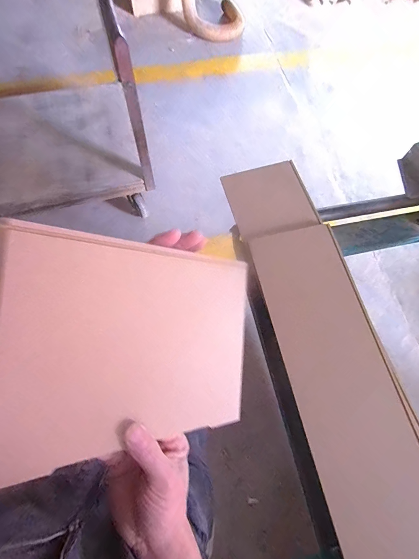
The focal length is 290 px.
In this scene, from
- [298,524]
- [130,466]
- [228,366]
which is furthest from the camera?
[298,524]

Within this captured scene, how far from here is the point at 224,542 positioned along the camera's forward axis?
21.37 inches

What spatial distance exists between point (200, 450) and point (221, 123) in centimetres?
204.9

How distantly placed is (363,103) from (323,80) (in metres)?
0.373

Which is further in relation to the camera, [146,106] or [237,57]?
[237,57]

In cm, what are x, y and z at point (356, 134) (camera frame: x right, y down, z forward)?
(98.4, -97.3, 195.2)

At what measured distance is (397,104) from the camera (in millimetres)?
2118

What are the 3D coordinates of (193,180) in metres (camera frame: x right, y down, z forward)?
(-0.098, -0.620, 1.821)

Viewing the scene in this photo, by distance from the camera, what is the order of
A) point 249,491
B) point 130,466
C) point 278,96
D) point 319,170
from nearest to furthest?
point 130,466 < point 249,491 < point 319,170 < point 278,96

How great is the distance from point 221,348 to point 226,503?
42.4 centimetres

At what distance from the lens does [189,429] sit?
0.322 metres

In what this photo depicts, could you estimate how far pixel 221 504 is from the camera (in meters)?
0.586

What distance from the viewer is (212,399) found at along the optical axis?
34.6 cm

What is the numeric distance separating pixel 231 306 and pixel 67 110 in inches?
73.45

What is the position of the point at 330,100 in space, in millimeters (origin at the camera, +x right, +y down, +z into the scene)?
(864, -1280, 2082)

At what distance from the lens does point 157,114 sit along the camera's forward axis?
2.037 metres

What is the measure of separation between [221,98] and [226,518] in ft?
7.848

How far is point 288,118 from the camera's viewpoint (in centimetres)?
204.6

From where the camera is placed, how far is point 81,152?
164.7 cm

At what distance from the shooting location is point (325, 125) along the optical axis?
1989mm

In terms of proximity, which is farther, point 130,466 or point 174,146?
point 174,146

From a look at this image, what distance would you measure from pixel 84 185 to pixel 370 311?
1662mm
